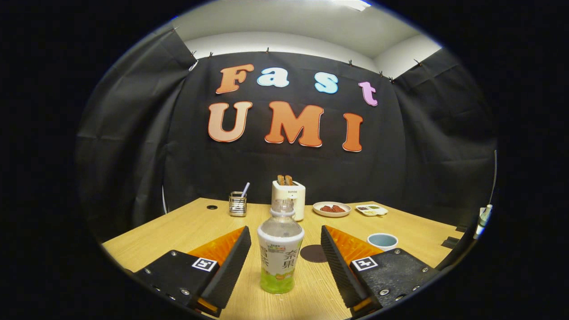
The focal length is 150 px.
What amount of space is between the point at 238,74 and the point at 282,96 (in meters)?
0.394

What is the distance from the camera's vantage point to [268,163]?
803 millimetres

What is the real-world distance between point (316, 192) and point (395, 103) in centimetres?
118.5

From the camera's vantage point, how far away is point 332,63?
0.939 m

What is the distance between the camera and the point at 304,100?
0.845 m

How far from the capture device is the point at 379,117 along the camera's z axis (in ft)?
3.041

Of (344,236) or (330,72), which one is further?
(330,72)

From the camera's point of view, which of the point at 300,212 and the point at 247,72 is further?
the point at 247,72

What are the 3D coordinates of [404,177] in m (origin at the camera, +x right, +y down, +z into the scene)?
(0.978, 0.146, 0.910)

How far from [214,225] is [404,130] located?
1508mm

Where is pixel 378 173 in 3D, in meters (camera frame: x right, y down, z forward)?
(0.660, 0.098, 0.886)

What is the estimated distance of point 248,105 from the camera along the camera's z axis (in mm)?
814

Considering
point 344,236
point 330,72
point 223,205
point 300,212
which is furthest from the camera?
point 330,72

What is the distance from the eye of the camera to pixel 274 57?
0.892m

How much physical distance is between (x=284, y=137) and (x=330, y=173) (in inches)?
14.21

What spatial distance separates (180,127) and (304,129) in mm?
783

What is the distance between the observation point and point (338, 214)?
0.537 meters

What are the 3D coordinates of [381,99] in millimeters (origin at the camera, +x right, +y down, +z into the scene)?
(825, -606, 959)

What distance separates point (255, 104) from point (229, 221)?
72.8cm

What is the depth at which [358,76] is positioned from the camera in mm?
950

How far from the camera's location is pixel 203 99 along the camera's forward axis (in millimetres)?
804

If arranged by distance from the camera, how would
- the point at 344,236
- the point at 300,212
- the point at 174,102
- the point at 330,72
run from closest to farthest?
1. the point at 344,236
2. the point at 300,212
3. the point at 174,102
4. the point at 330,72

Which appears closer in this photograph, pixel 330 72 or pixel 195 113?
pixel 195 113
